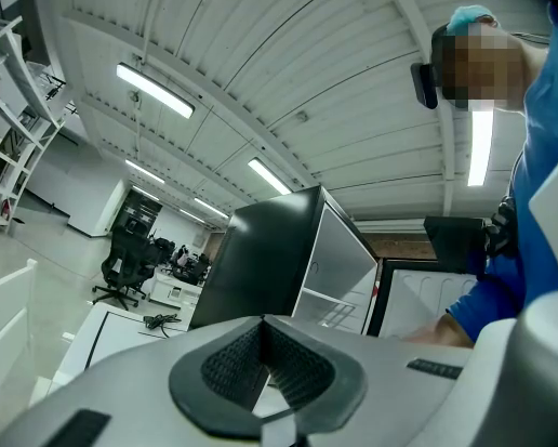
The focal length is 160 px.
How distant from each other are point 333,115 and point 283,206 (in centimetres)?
186.5

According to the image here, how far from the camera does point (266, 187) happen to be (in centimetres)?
353.0

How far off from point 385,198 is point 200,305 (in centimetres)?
306.0

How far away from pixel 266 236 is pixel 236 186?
379.4cm

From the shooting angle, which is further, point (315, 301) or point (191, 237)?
point (191, 237)

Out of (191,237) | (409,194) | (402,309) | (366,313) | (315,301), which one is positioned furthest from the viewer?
(191,237)

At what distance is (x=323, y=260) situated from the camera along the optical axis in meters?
0.621

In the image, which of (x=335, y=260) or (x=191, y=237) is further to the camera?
(x=191, y=237)

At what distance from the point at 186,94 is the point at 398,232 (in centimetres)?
387.1

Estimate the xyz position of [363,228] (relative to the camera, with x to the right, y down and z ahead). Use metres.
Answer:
(1.559, 0.084, 2.873)

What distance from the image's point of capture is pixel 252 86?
5.080 feet

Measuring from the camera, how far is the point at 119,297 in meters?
1.464

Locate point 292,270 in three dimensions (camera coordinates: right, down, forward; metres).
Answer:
(0.022, 0.072, 0.248)

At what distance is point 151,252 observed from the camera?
7.859 feet

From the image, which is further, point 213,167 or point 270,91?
point 213,167

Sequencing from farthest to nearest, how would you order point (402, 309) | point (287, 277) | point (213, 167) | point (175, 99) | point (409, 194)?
1. point (213, 167)
2. point (409, 194)
3. point (175, 99)
4. point (402, 309)
5. point (287, 277)

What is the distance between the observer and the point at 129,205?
3526 millimetres

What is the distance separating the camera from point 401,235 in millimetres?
2603

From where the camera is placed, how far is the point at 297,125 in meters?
1.918

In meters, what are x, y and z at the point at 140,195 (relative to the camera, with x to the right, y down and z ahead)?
(-3.948, -0.889, 3.722)

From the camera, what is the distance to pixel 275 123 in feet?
6.519

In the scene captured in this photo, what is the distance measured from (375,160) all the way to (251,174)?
87.62 inches

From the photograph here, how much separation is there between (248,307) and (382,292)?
424 millimetres
